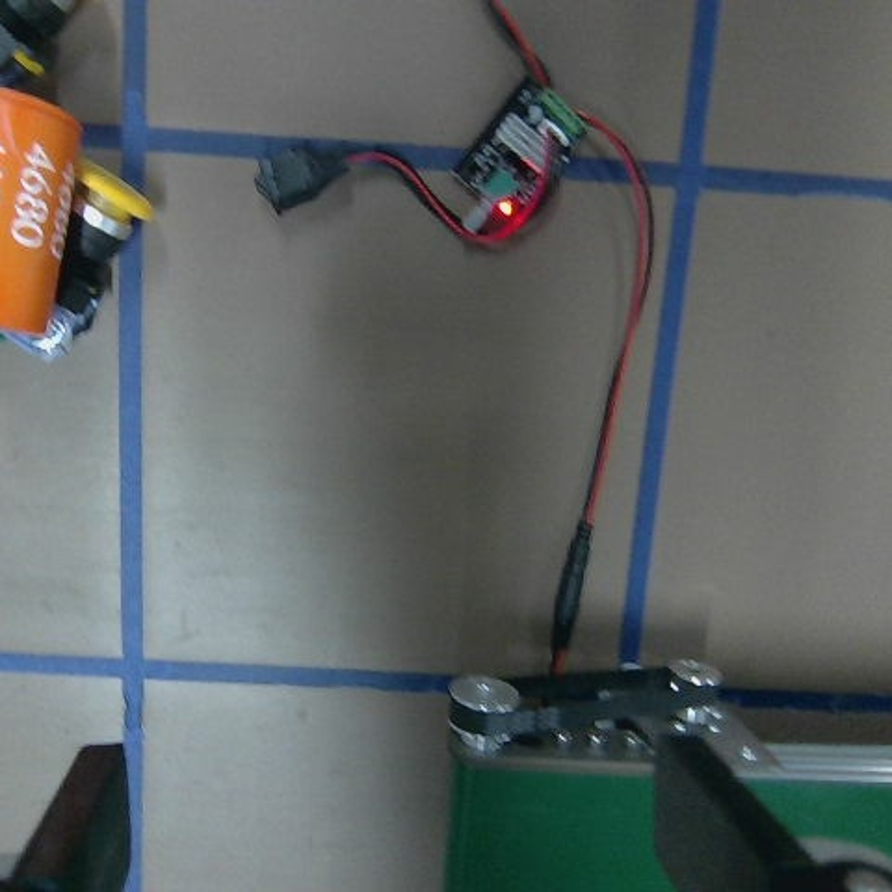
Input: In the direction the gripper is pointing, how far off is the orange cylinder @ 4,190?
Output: 0.176 metres
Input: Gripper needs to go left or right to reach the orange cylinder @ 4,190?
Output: left
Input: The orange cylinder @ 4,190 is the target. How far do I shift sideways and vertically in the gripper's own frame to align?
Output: left 0.129 metres, up 0.137 metres
